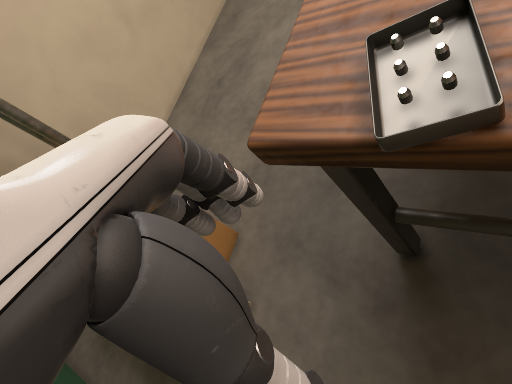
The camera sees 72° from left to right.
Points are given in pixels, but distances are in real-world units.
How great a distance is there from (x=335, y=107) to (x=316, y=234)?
917 mm

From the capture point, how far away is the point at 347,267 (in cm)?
128.0

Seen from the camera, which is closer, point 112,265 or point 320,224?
point 112,265

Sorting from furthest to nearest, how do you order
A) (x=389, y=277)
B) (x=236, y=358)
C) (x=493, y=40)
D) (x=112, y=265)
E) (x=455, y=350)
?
(x=389, y=277)
(x=455, y=350)
(x=493, y=40)
(x=236, y=358)
(x=112, y=265)

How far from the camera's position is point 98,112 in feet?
7.178

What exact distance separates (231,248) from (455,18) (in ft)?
4.264

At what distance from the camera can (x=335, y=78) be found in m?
0.590

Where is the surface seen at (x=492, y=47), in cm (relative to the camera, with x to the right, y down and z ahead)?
(30.3, -18.5, 45.0)

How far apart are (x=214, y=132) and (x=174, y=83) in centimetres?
70.9

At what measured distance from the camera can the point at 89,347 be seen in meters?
1.920

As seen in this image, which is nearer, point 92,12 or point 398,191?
point 398,191

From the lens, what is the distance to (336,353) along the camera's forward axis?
116.9 centimetres

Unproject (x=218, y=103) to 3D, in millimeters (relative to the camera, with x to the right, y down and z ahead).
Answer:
(-243, -572, 2274)

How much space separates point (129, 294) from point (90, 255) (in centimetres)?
1.7

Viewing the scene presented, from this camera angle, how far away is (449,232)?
1.136m

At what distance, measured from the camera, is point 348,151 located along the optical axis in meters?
0.531

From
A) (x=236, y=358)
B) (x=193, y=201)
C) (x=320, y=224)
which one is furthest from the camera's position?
(x=320, y=224)

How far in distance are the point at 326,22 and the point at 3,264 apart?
28.12 inches

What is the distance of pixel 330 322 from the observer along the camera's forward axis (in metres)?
1.226

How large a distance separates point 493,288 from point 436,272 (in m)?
0.152

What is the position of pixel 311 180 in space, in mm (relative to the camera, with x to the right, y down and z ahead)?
(245, -51, 1555)

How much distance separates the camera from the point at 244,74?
225.1cm

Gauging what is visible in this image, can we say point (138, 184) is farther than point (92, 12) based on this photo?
No
